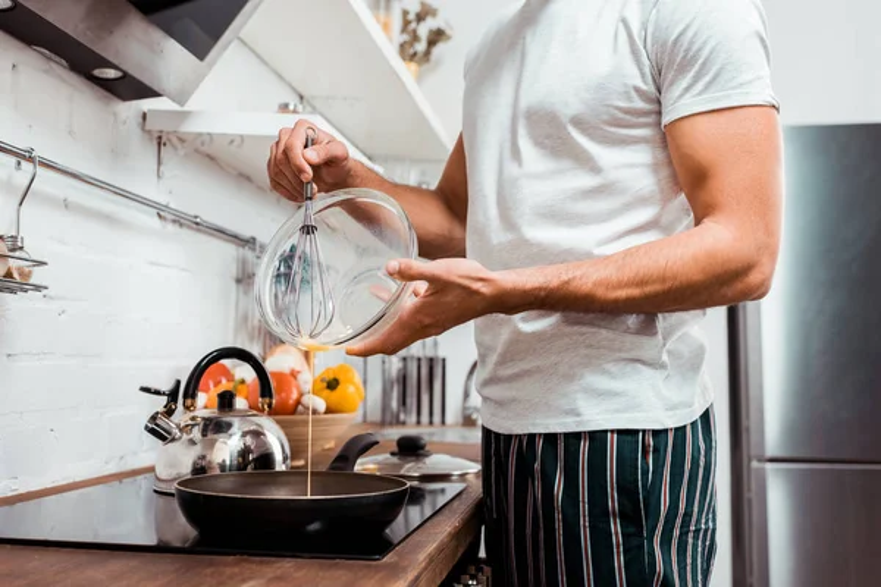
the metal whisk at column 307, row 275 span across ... 5 centimeters.
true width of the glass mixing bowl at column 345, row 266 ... 22 centimeters.
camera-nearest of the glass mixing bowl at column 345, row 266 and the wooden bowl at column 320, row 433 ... The glass mixing bowl.
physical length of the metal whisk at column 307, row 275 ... 25 centimeters.
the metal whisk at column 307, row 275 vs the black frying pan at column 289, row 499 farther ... The metal whisk.
